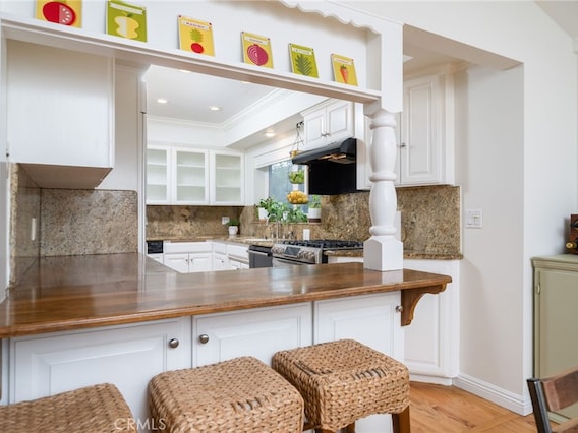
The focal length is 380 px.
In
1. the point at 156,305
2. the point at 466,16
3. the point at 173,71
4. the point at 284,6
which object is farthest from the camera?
the point at 173,71

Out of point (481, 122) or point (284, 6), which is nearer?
point (284, 6)

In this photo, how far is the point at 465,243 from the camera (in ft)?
8.75

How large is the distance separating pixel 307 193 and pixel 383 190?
6.61 ft

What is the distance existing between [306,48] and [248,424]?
1390 mm

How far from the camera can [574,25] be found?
2.49 m

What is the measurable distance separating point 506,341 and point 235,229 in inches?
157

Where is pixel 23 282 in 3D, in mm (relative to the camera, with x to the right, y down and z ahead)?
(-1006, 249, 1432)

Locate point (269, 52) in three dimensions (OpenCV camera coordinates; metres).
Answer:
(-0.08, -0.65, 1.49)

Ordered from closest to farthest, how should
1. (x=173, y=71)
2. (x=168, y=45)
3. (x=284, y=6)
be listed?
(x=168, y=45)
(x=284, y=6)
(x=173, y=71)

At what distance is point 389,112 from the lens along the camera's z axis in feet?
5.67

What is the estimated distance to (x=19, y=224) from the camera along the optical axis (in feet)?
5.16

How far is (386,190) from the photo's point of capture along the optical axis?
172cm

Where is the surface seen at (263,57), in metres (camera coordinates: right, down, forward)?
(-0.10, -0.62, 1.47)

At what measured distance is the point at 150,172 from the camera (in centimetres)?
510

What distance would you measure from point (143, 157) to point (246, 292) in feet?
6.63

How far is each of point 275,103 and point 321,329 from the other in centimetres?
305

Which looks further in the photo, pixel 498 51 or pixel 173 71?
pixel 173 71

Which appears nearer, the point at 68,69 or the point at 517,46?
the point at 68,69

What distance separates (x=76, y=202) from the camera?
2.64 m

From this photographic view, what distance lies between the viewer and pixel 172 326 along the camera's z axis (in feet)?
4.00

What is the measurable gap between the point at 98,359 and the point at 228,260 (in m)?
3.48

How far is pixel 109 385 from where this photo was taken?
106 centimetres
